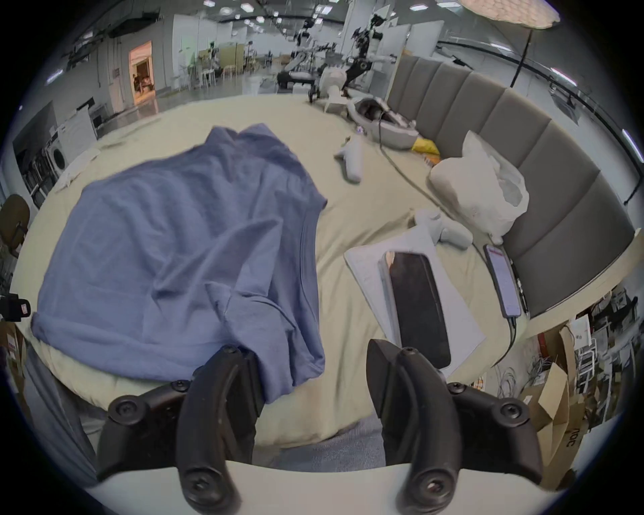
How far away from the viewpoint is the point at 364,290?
22.5cm

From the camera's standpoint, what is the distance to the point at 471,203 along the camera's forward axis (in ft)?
1.039

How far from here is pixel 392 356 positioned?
0.273 ft

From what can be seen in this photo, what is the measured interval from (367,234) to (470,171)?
0.342 m

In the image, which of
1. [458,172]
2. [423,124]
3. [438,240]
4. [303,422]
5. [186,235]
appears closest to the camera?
[303,422]

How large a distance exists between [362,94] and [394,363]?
2.736 meters

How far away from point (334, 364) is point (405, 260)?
6.33 inches

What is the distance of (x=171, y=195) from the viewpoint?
24.6 cm

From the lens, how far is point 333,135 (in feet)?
1.451

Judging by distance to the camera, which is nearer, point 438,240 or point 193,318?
point 193,318

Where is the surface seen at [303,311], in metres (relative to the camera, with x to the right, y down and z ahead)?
(-0.020, 0.056, 0.194)

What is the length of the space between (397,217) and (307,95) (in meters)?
0.881

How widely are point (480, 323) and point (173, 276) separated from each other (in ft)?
1.441

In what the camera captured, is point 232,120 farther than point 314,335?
Yes

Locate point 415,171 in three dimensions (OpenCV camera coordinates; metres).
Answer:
(0.238, -0.221, 0.418)

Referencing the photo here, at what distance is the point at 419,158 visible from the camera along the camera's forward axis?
1.542 ft

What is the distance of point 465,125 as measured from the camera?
37.4 centimetres

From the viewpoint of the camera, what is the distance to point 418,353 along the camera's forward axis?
0.079 meters

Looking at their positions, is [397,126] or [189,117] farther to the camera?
[189,117]

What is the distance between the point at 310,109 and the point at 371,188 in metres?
0.491

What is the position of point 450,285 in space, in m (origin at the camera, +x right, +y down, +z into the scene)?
(0.198, 0.043, 0.250)

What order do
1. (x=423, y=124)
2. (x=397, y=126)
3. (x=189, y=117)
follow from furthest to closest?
(x=423, y=124) → (x=189, y=117) → (x=397, y=126)

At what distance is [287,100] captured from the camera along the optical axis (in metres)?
0.625
